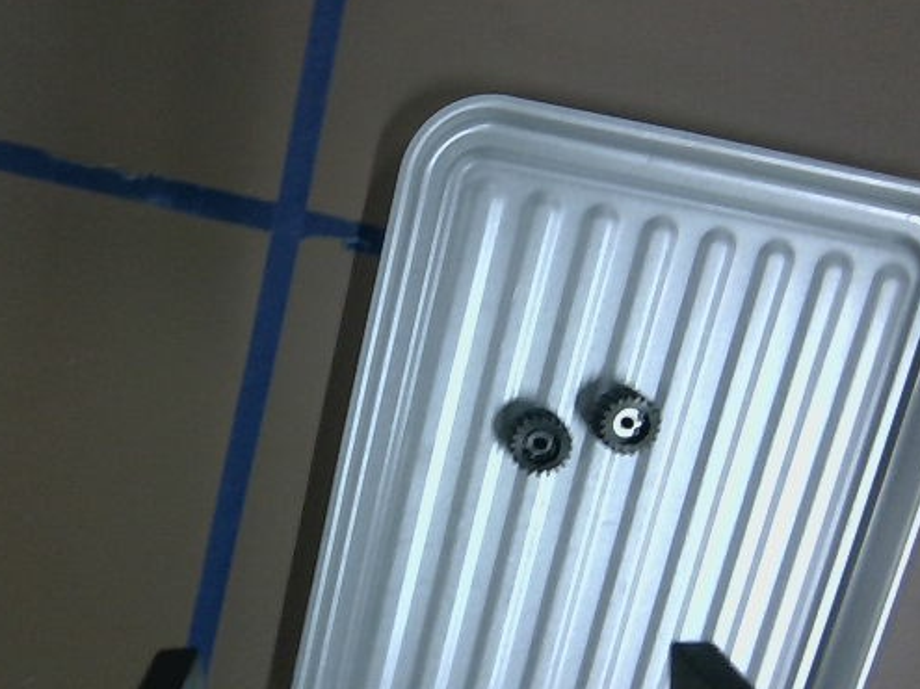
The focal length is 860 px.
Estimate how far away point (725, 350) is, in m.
0.294
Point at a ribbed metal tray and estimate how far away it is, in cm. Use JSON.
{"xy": [499, 608], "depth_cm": 31.2}
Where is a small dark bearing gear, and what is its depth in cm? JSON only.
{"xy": [536, 437], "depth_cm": 29.1}
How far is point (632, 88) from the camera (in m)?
0.279
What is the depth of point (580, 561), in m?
0.309
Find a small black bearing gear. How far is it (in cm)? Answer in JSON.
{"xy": [627, 422], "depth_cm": 29.6}
